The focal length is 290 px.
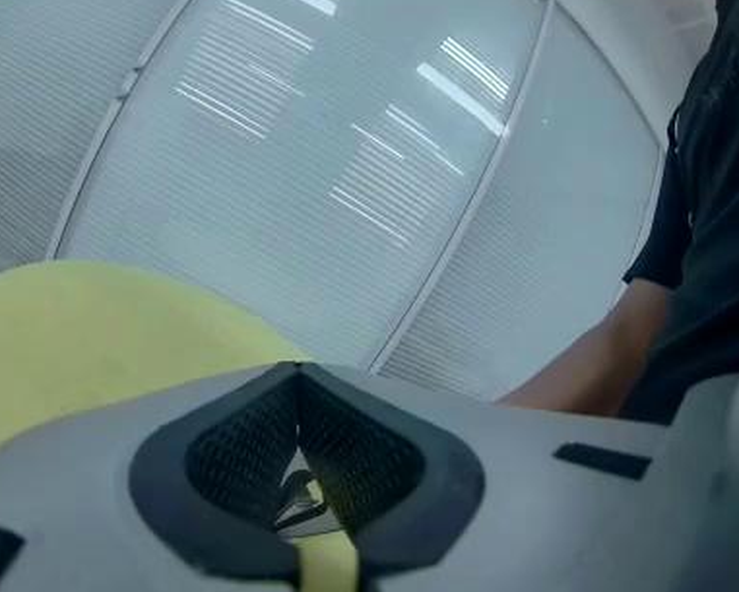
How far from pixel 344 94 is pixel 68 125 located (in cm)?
85.2

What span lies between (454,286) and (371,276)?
0.294 m

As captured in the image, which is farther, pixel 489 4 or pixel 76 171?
pixel 489 4

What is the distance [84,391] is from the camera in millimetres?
275

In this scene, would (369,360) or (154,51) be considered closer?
(154,51)

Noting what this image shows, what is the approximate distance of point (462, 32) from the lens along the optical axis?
0.746 metres

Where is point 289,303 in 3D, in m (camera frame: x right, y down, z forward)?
(-0.232, 0.028, 0.858)

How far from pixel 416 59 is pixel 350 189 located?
473mm

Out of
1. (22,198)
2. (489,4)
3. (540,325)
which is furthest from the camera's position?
(540,325)

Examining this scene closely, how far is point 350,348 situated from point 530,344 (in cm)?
75.9

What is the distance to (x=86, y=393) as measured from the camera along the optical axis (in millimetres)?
275

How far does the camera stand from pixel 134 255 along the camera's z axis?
0.675m

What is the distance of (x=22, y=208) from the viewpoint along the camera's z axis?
0.486 meters

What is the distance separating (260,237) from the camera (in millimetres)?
770

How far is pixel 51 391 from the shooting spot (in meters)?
0.233

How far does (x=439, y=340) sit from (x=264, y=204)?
731 mm

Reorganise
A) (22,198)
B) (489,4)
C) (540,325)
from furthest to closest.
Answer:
(540,325) > (489,4) > (22,198)

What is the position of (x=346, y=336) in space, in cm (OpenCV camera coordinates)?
(-7.1, 13.0, 95.0)

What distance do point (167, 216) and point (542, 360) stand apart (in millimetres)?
1521

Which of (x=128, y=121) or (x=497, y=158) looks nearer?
(x=128, y=121)

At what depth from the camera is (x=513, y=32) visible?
801mm

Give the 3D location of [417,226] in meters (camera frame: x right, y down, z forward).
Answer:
(0.154, -0.209, 0.902)

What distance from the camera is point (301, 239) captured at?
806mm
